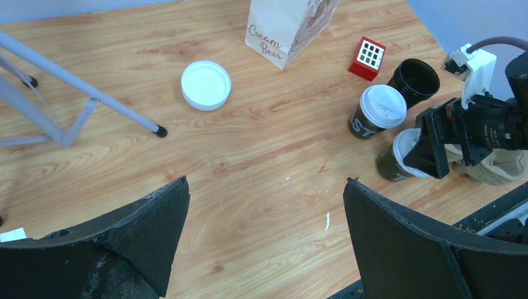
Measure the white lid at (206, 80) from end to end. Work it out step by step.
Physical size ~ 9.8 cm
Edge pixels: (206, 60), (206, 110)
Apparent size = 110 - 60 = 50 px
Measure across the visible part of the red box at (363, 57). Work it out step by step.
Physical size ~ 6.7 cm
Edge pixels: (354, 53), (380, 64)
Apparent size = sqrt((380 - 354)**2 + (64 - 53)**2) = 28 px
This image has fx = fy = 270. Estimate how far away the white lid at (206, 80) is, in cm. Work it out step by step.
Distance = focal length * physical size / apparent size = 270 * 9.8 / 50 = 52.9 cm
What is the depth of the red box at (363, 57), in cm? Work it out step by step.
Distance = focal length * physical size / apparent size = 270 * 6.7 / 28 = 64.6 cm
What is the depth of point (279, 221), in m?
0.48
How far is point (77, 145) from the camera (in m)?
0.46
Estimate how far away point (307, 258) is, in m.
0.46
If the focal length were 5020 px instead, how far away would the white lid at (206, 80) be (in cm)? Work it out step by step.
Distance = focal length * physical size / apparent size = 5020 * 9.8 / 50 = 983.9 cm
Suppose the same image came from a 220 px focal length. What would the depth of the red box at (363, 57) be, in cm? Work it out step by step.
Distance = focal length * physical size / apparent size = 220 * 6.7 / 28 = 52.6 cm
